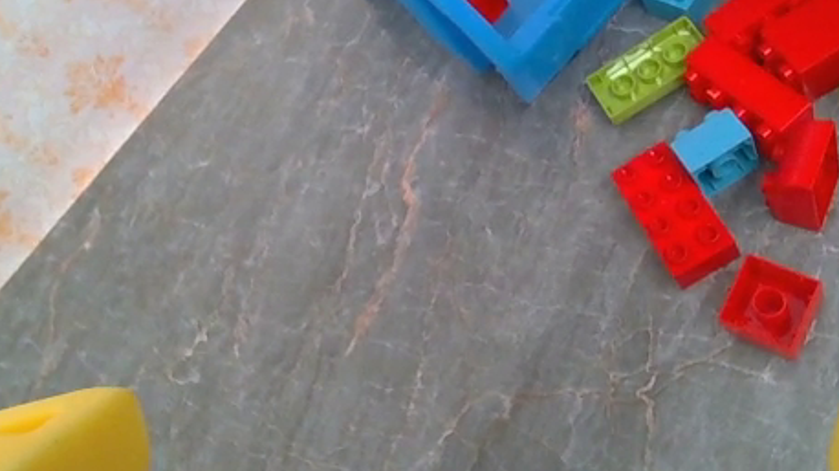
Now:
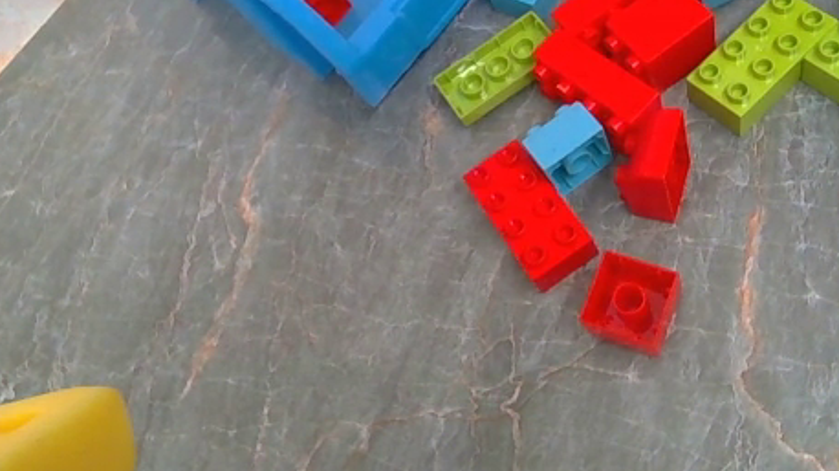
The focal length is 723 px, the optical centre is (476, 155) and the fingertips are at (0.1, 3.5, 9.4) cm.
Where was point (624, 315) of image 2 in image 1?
[763, 318]
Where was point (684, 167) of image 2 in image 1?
[833, 178]
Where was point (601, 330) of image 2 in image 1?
[739, 330]
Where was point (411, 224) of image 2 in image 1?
[558, 215]
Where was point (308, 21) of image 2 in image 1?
[471, 21]
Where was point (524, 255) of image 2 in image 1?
[666, 252]
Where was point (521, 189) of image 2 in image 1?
[666, 189]
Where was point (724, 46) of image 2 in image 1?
out of view
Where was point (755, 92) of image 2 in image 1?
out of view
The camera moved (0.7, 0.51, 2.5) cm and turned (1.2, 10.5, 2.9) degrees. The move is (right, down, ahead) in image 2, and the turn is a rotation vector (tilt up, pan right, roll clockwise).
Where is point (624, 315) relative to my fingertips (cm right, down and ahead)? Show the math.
Match in image 1: (763, 318)
Lens distortion: small
With the camera's turn undone = (763, 318) rotated by (-1.2, -10.5, -2.9) degrees = (627, 314)
Parallax in x = 627 - 624 = 3 px, too small to triangulate
Depth ≈ 28.4 cm
Right of the camera = (x - centre x) * depth / focal length = (624 - 476) * 28.4 / 723 = 5.8 cm
Down from the camera = (y - centre y) * depth / focal length = (315 - 155) * 28.4 / 723 = 6.3 cm
Offset = (right, down, depth) - fingertips = (5.8, 6.3, 28.4) - (0.1, 3.5, 9.4) = (5.7, 2.8, 19.0) cm
Would the fingertips close on that exact spot? no
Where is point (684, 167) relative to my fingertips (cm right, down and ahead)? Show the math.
Match in image 1: (833, 178)
Lens distortion: small
With the camera's turn undone = (833, 178) rotated by (-1.2, -10.5, -2.9) degrees = (682, 177)
Parallax in y = 177 - 167 = 10 px
Pixels from centre = 177 - 155 = 22 px
Depth = (focal length * move down - pixels from centre * move ahead) / parallax = (723 * 0.51 - 22 * 2.5) / 10 = (368.73 - 55) / 10 = 313.73 / 10 = 31.4 cm
Right of the camera = (x - centre x) * depth / focal length = (684 - 476) * 31.4 / 723 = 9.0 cm
Down from the camera = (y - centre y) * depth / focal length = (167 - 155) * 31.4 / 723 = 0.5 cm
Offset = (right, down, depth) - fingertips = (9.0, 0.5, 31.4) - (0.1, 3.5, 9.4) = (8.9, -3.0, 22.0) cm
Would the fingertips close on that exact spot? no
